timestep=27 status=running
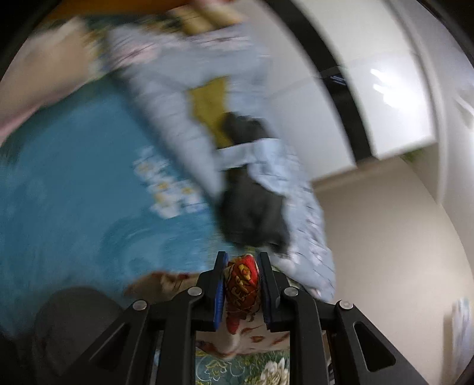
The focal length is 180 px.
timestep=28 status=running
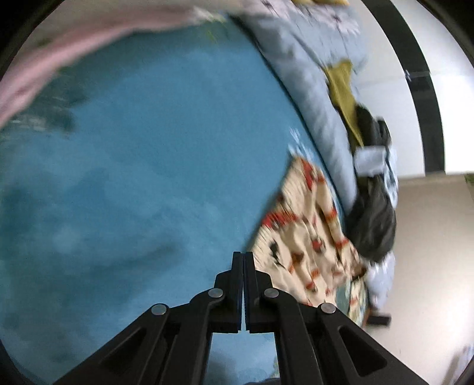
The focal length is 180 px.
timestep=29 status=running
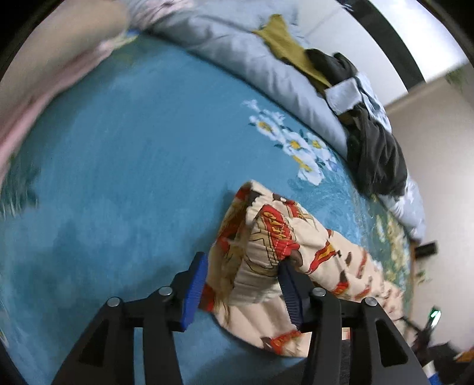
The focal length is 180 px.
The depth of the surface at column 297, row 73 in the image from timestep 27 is 4.1 feet.
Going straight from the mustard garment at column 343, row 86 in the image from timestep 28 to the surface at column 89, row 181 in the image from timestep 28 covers 2.0 feet.
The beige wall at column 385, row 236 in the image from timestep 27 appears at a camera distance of 6.6 feet.
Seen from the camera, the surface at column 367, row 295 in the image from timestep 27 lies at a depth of 5.6 feet.
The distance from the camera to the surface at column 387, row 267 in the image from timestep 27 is 5.8 feet.
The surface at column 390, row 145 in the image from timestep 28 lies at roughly 1.3 feet from the camera.
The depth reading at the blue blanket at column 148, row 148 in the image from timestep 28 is 0.4 feet.
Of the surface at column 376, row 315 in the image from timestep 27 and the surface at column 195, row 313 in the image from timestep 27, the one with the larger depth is the surface at column 376, row 315 in the image from timestep 27.
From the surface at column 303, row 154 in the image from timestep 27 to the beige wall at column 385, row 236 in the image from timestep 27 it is 5.9 feet.
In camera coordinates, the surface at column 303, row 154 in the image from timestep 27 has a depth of 5.9 feet.
